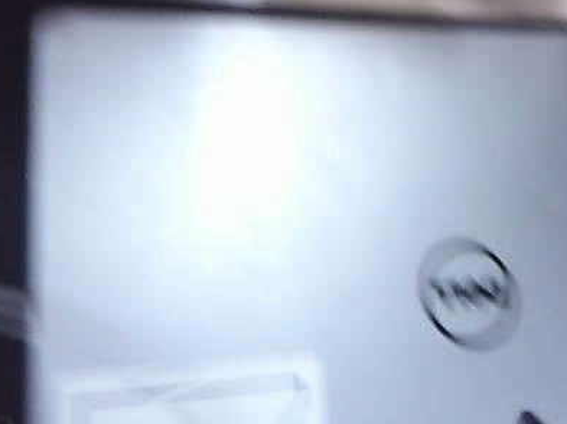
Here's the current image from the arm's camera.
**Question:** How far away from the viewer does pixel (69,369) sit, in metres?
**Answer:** Looks like 0.24 metres.

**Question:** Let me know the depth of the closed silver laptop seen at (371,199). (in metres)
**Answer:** 0.26 metres from the camera.

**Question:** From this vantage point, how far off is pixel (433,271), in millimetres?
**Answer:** It's about 262 millimetres away.

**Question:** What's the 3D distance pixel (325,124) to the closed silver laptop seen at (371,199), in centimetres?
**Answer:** Estimated: 4 centimetres.

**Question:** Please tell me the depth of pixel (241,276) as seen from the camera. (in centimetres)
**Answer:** Around 25 centimetres.

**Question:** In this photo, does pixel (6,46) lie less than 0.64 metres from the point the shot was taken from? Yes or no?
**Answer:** yes

